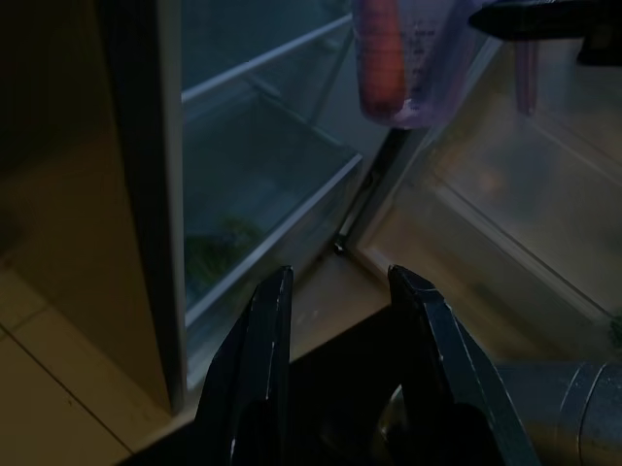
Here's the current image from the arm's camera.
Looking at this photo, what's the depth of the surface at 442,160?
62 centimetres.
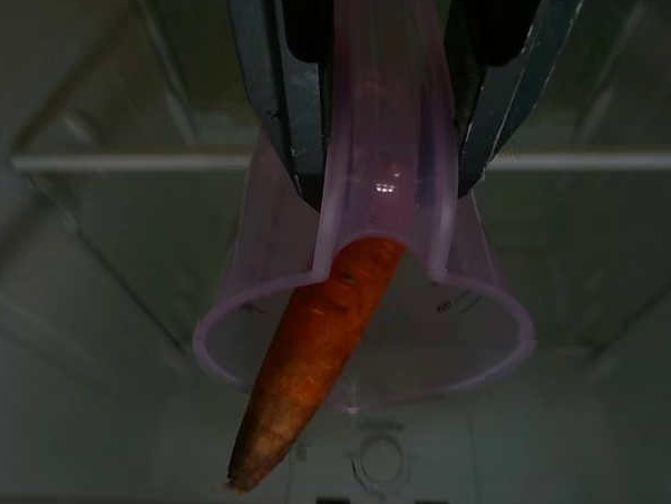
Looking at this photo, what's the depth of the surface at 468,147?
8 centimetres.
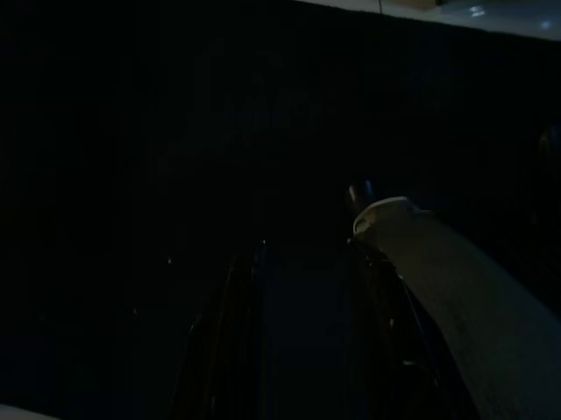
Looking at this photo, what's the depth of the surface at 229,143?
60 centimetres.
